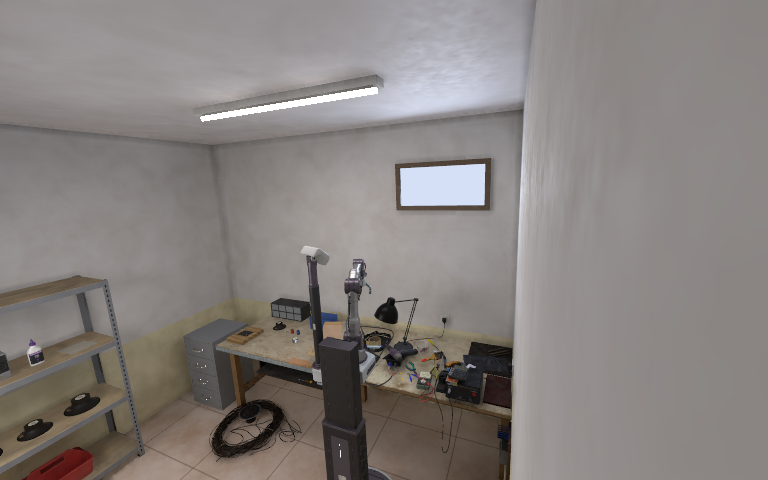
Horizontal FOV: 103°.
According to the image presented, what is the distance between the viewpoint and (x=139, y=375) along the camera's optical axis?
2.854m

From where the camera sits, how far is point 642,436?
0.085 m

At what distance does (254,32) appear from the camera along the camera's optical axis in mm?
958

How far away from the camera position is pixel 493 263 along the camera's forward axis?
251.6cm

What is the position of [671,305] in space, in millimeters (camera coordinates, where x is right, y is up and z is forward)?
(68, -15, 72)

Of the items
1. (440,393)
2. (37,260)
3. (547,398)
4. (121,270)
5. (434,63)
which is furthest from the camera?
(121,270)

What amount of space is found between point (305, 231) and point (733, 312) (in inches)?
127.98

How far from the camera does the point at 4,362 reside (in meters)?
1.880

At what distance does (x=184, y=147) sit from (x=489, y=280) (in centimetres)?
324.4

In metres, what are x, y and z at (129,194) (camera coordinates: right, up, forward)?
(-2.248, 0.402, 2.726)

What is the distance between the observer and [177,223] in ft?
10.252

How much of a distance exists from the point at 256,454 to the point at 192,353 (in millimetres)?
1166

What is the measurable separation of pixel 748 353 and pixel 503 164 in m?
2.523

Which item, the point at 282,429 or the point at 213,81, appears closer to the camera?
the point at 213,81

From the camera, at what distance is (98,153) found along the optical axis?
2513 mm

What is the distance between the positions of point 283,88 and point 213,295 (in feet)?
9.314

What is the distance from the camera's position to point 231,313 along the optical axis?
3.771 metres

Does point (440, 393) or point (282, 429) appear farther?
point (282, 429)

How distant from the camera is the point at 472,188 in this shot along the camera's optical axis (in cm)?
246.1

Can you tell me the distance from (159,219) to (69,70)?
2.052 meters

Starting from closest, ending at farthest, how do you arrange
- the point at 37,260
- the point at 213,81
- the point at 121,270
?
the point at 213,81 < the point at 37,260 < the point at 121,270

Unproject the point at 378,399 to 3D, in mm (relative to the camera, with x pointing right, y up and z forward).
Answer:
(-55, -1585, 3068)
